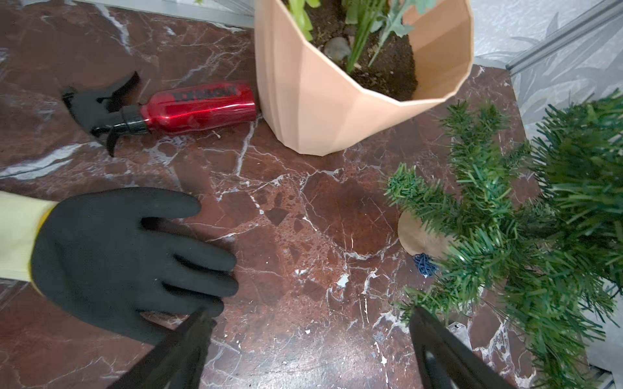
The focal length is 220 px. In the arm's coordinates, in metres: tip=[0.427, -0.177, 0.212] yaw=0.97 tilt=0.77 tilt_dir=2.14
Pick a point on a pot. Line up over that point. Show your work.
Pot: at (320, 101)
Where the gripper would land: (255, 271)
Gap right in the picture: about 0.026 m
Gap up in the picture: about 0.134 m
Picture right, in the arm's axes = (cos(yaw), sin(yaw)) = (cos(0.97), sin(0.97)) = (0.565, 0.825)
Picture up, in the arm's axes = (-sin(yaw), cos(yaw)) = (-0.825, 0.565)
Move = gap right * picture right + gap up * picture up = 0.026 * (0.565, 0.825) + 0.134 * (-0.825, 0.565) = (-0.096, 0.097) m
Target = tip + move = (0.427, -0.177) + (-0.096, 0.097) = (0.331, -0.080) m
Length of the move = sqrt((-0.096)^2 + 0.097^2) = 0.136 m
Lined up before the move (within 0.02 m)? 0.136 >= 0.02, so no
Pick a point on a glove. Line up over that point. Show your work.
Glove: at (118, 263)
Where the gripper would land: (255, 271)
Gap right in the picture: about -0.132 m
Gap up in the picture: about 0.015 m
Picture right, in the arm's axes = (cos(yaw), sin(yaw)) = (cos(0.97), sin(0.97)) = (0.565, 0.825)
Picture up, in the arm's axes = (-sin(yaw), cos(yaw)) = (-0.825, 0.565)
Move = gap right * picture right + gap up * picture up = -0.132 * (0.565, 0.825) + 0.015 * (-0.825, 0.565) = (-0.087, -0.100) m
Target = tip + move = (0.427, -0.177) + (-0.087, -0.100) = (0.340, -0.277) m
Length of the move = sqrt((-0.087)^2 + (-0.100)^2) = 0.133 m
Lined up before the move (within 0.02 m)? 0.133 >= 0.02, so no
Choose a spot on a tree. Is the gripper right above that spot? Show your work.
Tree: at (539, 235)
Where the gripper would land: (255, 271)
Gap right in the picture: about 0.243 m
Gap up in the picture: about 0.037 m
Picture right, in the arm's axes = (cos(yaw), sin(yaw)) = (cos(0.97), sin(0.97)) = (0.565, 0.825)
Picture up, in the arm's axes = (-sin(yaw), cos(yaw)) = (-0.825, 0.565)
Move = gap right * picture right + gap up * picture up = 0.243 * (0.565, 0.825) + 0.037 * (-0.825, 0.565) = (0.107, 0.221) m
Target = tip + move = (0.427, -0.177) + (0.107, 0.221) = (0.534, 0.044) m
Length of the move = sqrt(0.107^2 + 0.221^2) = 0.246 m
Lined up (within 0.02 m)? 0.246 >= 0.02, so no
